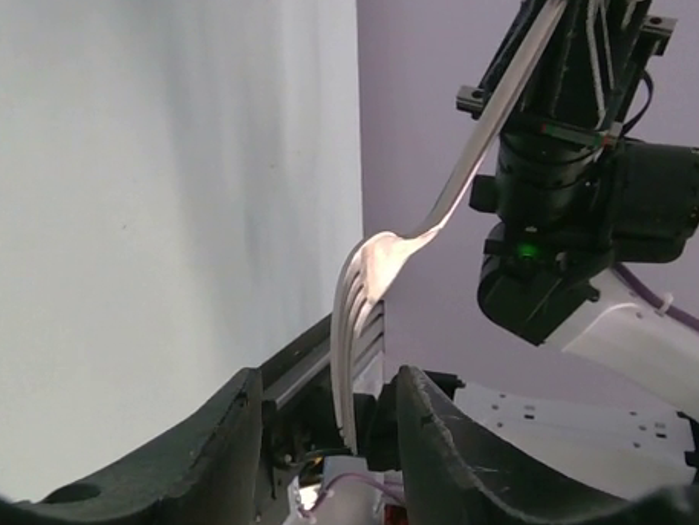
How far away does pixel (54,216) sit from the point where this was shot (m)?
about 0.283m
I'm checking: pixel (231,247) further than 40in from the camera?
no
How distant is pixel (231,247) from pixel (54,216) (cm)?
about 17.5cm
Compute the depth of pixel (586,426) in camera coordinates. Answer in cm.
about 49.3cm
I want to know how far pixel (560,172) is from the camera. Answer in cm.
about 35.1cm
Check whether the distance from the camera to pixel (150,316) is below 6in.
no
